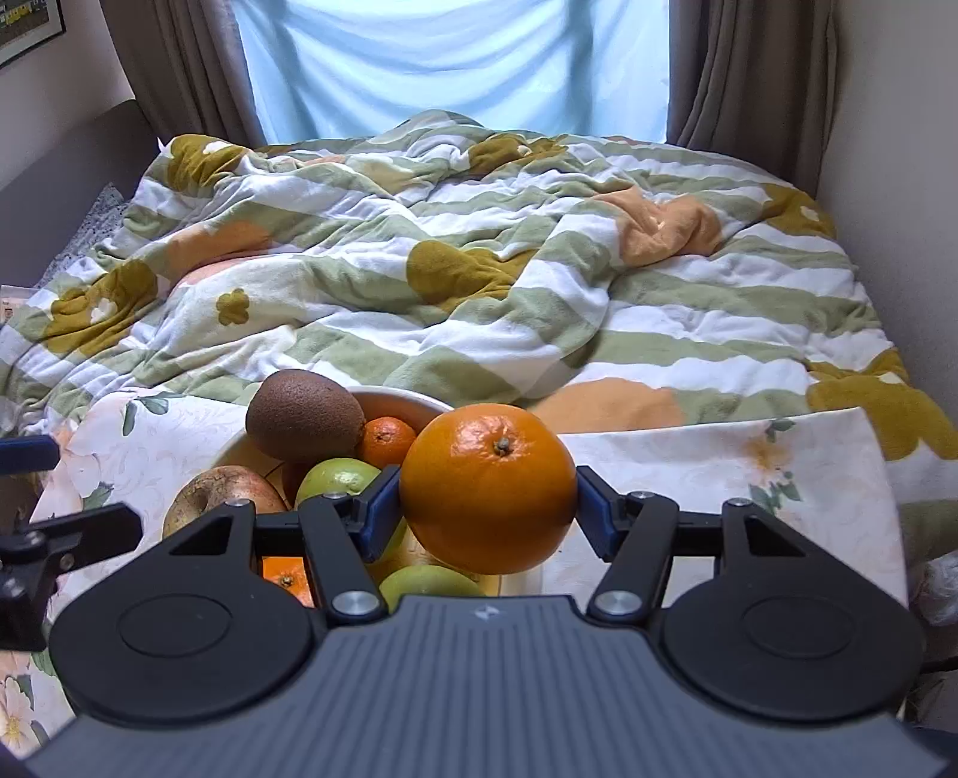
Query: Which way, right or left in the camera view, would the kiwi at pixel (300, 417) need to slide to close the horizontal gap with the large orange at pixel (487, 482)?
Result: right
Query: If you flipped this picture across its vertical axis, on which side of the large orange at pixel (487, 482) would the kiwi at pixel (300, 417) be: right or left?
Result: right
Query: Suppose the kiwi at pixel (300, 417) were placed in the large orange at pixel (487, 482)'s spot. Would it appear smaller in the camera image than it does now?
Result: no
